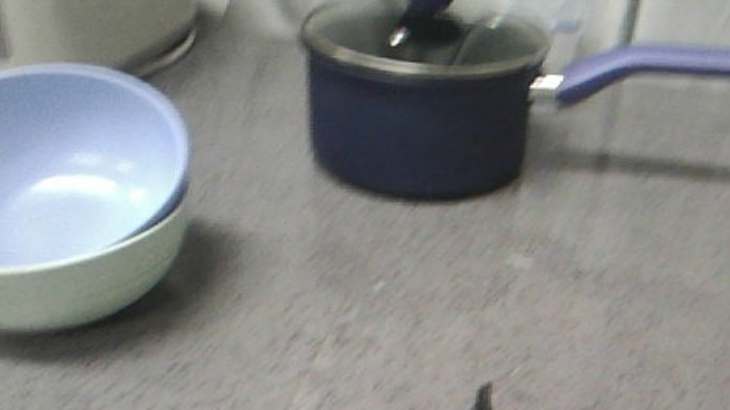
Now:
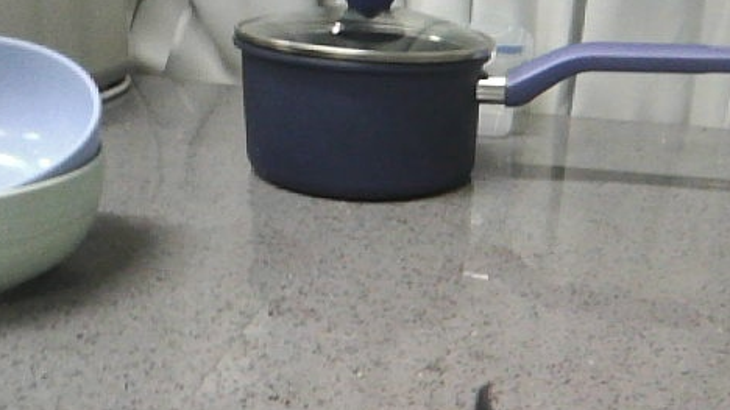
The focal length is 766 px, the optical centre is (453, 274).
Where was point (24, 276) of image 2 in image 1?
[122, 307]
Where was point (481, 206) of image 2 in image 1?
[528, 208]
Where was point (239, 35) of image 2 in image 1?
[305, 39]
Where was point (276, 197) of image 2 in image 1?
[338, 196]
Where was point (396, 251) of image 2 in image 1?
[447, 267]
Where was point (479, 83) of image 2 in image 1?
[531, 86]
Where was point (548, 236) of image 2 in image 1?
[590, 249]
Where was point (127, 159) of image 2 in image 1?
[197, 143]
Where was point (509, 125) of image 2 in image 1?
hidden
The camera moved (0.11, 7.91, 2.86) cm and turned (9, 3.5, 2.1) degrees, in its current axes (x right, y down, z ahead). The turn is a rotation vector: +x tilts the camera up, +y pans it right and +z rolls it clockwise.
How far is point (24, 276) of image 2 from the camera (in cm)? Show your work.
In image 1: (122, 307)
Lens distortion: small
Without the rotation = (122, 307) rotated by (-9, -3.5, -2.1) degrees = (61, 446)
Disparity in y = 446 − 276 = 170 px
Pixels from centre = 446 − 274 = 172 px
Depth = (focal length × move down − pixels from centre × move ahead) ÷ disparity = (766 × 7.91 − 172 × 2.86) ÷ 170 = (6059.06 − 491.92) ÷ 170 = 5567.14 ÷ 170 = 32.7 cm
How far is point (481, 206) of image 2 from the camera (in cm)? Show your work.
In image 1: (528, 208)
Lens distortion: small
Without the rotation = (528, 208) rotated by (-9, -3.5, -2.1) degrees = (481, 327)
Disparity in y = 327 − 206 = 121 px
Pixels from centre = 327 − 274 = 53 px
Depth = (focal length × move down − pixels from centre × move ahead) ÷ disparity = (766 × 7.91 − 53 × 2.86) ÷ 121 = (6059.06 − 151.58) ÷ 121 = 5907.48 ÷ 121 = 48.8 cm
